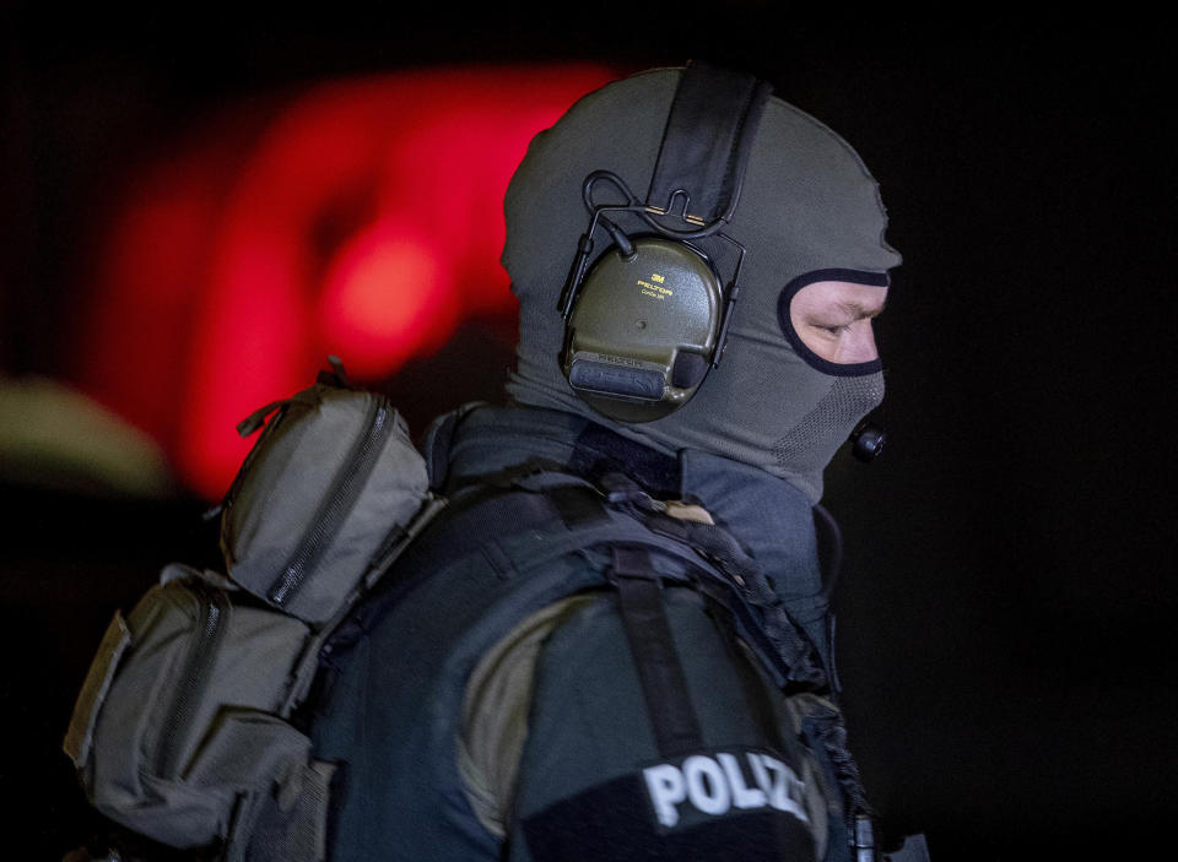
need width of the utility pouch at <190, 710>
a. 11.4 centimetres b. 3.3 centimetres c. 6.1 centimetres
a.
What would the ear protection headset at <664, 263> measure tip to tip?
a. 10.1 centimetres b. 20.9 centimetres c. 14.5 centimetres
b.
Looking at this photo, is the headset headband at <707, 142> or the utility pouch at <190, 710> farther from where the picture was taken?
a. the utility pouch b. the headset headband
b.
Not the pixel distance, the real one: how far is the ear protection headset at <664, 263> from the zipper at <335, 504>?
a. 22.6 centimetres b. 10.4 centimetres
a.
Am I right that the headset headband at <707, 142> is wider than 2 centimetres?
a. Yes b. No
a.
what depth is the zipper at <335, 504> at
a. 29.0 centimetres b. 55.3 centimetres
b.
